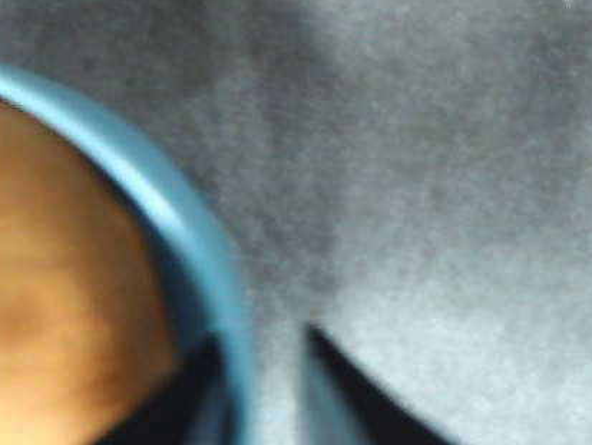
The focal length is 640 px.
(1) camera to point x=42, y=218 distance pls
Spell it out.
Solution: Four inches
(2) Please report the distance between the lens and point x=488, y=279. Spell it out.
Solution: Six inches
(3) Q: distance between point x=397, y=322 and point x=214, y=92? Spell it out.
Solution: Three inches
(4) How much distance lies between point x=141, y=369 and point x=488, y=279, point to point? Spell it out.
Solution: Three inches
(5) What depth does the camera see point x=141, y=369 at? Spell it out.
Solution: Five inches
